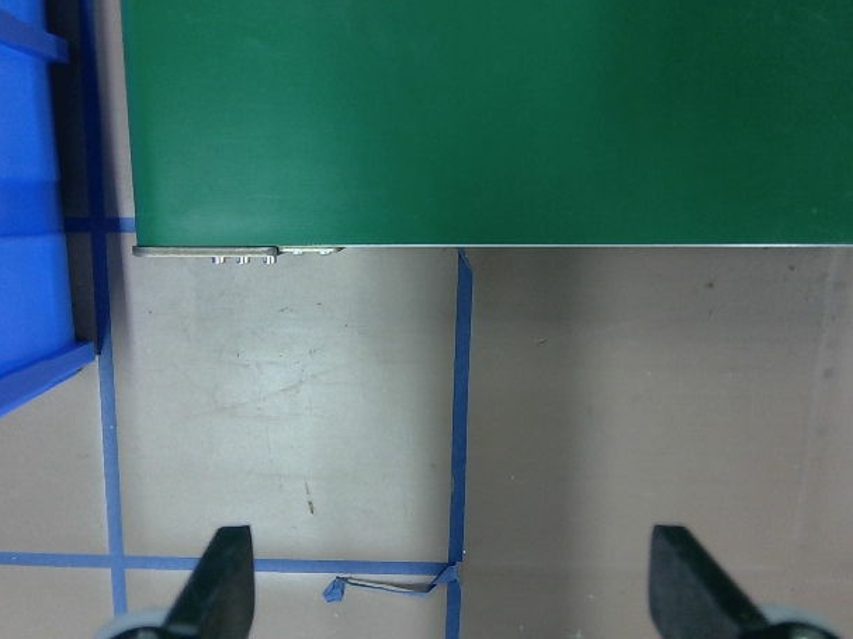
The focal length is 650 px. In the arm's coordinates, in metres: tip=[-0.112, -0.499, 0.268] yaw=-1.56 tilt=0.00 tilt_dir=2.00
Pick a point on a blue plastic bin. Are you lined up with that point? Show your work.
Blue plastic bin: at (17, 347)
Going straight down, the gripper lands at: (430, 343)
Gap right in the picture ≈ -0.234 m
Gap up in the picture ≈ 0.015 m
Picture right, in the arm's axes = (cos(yaw), sin(yaw)) = (cos(-1.56), sin(-1.56)) = (0.011, -1.000)
Picture up, in the arm's axes = (-sin(yaw), cos(yaw)) = (1.000, 0.011)
Move = gap right × picture right + gap up × picture up = -0.234 × (0.011, -1.000) + 0.015 × (1.000, 0.011) = (0.012, 0.234) m
Target = tip + move = (-0.112, -0.499) + (0.012, 0.234) = (-0.100, -0.265) m
Length of the move = √(0.012² + 0.234²) = 0.234 m
Lined up (within 0.02 m)? 0.234 ≥ 0.02, so no
